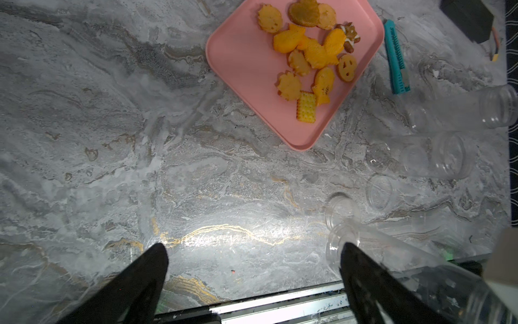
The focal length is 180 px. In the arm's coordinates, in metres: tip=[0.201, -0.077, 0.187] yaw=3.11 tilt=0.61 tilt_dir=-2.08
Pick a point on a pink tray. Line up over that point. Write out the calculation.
Pink tray: pixel (243, 58)
Where the gripper would land: (218, 198)
Offset right in the picture ≈ 0.037 m
Offset up in the picture ≈ 0.200 m
Picture right, in the arm's axes = (cos(yaw), sin(yaw)) = (cos(3.11), sin(3.11)) = (-1.000, 0.032)
Picture up, in the arm's axes = (-sin(yaw), cos(yaw)) = (-0.032, -1.000)
Move = offset right × picture right + offset up × picture up = 0.037 × (-1.000, 0.032) + 0.200 × (-0.032, -1.000) = (-0.043, -0.199) m
Target = tip + move = (0.201, -0.077) + (-0.043, -0.199) = (0.158, -0.276) m
Length of the move = √((-0.043)² + (-0.199)²) = 0.204 m
Lined up already (within 0.02 m)? 0.204 ≥ 0.02, so no
